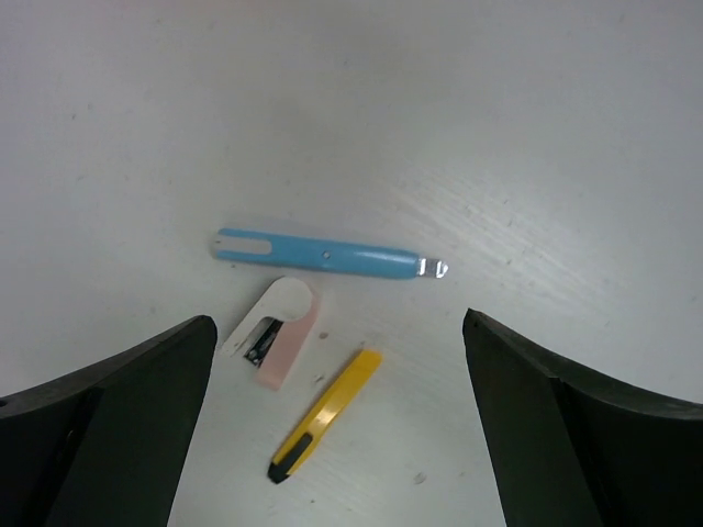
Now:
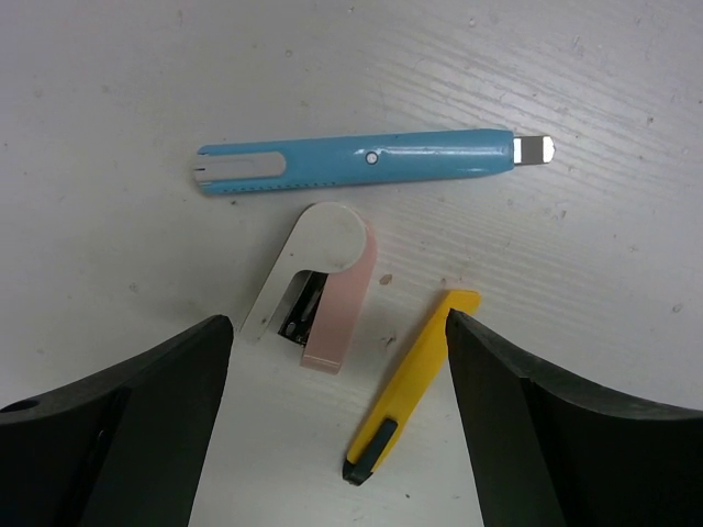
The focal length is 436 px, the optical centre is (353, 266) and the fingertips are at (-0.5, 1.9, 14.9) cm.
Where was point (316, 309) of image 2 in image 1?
[271, 344]
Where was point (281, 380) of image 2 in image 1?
[239, 391]
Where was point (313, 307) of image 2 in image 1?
[269, 343]
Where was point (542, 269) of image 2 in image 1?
[429, 347]
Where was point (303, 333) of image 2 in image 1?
[260, 359]
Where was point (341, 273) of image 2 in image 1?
[291, 323]
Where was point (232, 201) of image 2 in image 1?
[232, 265]
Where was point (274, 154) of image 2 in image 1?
[265, 241]
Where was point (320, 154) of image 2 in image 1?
[294, 246]
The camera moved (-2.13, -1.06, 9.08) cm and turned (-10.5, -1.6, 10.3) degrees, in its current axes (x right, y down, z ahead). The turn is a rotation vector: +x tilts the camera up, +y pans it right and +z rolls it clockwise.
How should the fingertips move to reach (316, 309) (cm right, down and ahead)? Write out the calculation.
Match in image 1: (271, 344)
Lens distortion: small
With the camera's turn undone = (271, 344) rotated by (10.5, 1.6, -10.3) degrees = (293, 275)
Shift in y = 275 - 309 = -34 px
Pixels from centre = 275 - 266 = 9 px
Depth = (focal length × move down - pixels from centre × move ahead) / shift = (436 × (-1.06) - 9 × 9.08) / (-34) = (-462.16 - 81.72) / (-34) = -543.88 / (-34) = 16.0 cm
Right of the camera = (x - centre x) × depth / focal length = (316 - 353) × 16.0 / 436 = -1.4 cm
Down from the camera = (y - centre y) × depth / focal length = (309 - 266) × 16.0 / 436 = 1.6 cm
From the fingertips = (right, down, depth) - fingertips = (-1.4, 1.6, 16.0) - (-0.5, 1.9, 14.9) = (-0.9, -0.3, 1.1) cm
Between the fingers? maybe
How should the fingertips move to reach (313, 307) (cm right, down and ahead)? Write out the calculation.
Match in image 1: (269, 343)
Lens distortion: small
With the camera's turn undone = (269, 343) rotated by (10.5, 1.6, -10.3) degrees = (291, 275)
Shift in y = 275 - 307 = -32 px
Pixels from centre = 275 - 266 = 9 px
Depth = (focal length × move down - pixels from centre × move ahead) / shift = (436 × (-1.06) - 9 × 9.08) / (-32) = (-462.16 - 81.72) / (-32) = -543.88 / (-32) = 17.0 cm
Right of the camera = (x - centre x) × depth / focal length = (313 - 353) × 17.0 / 436 = -1.6 cm
Down from the camera = (y - centre y) × depth / focal length = (307 - 266) × 17.0 / 436 = 1.6 cm
From the fingertips = (right, down, depth) - fingertips = (-1.6, 1.6, 17.0) - (-0.5, 1.9, 14.9) = (-1.1, -0.3, 2.1) cm
Between the fingers? no
